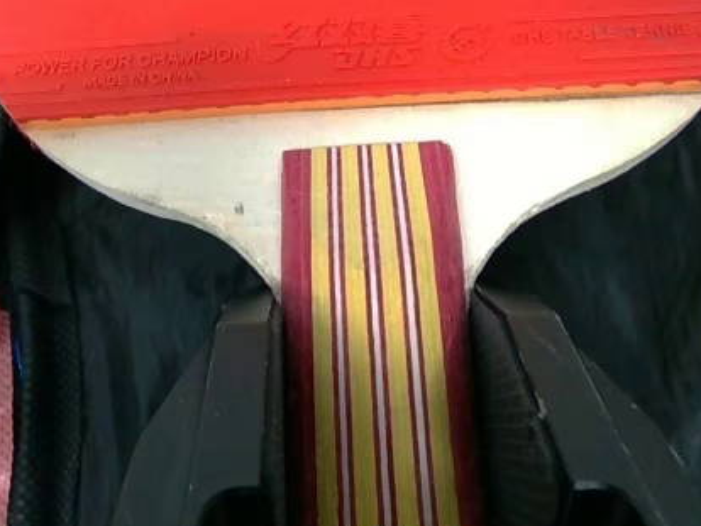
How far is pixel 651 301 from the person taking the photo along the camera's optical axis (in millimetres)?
114

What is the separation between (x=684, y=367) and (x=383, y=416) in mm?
59

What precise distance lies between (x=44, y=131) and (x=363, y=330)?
0.196ft

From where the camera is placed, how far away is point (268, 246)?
9.2 cm

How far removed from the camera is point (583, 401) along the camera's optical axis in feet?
0.222

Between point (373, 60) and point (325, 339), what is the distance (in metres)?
0.044

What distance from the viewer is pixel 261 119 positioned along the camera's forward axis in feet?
0.326

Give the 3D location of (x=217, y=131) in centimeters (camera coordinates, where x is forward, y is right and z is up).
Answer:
(9.9, -2.0, 2.0)

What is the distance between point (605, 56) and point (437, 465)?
66 mm

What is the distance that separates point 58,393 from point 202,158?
46mm

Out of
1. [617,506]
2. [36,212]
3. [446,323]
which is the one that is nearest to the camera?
[617,506]

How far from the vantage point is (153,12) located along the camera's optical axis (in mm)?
103

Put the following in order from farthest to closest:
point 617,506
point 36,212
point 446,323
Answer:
point 36,212, point 446,323, point 617,506

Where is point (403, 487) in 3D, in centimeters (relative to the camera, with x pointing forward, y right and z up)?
(7.7, 0.6, -2.6)

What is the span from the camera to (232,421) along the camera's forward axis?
64 mm

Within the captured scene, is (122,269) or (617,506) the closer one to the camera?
(617,506)

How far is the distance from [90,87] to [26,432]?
5.5 cm

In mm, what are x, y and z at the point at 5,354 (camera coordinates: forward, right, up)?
(107, -57, -15)

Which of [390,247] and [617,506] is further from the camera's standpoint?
[390,247]

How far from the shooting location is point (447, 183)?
0.093m

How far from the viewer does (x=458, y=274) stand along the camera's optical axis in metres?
0.088

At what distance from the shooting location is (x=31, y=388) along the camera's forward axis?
0.103 meters
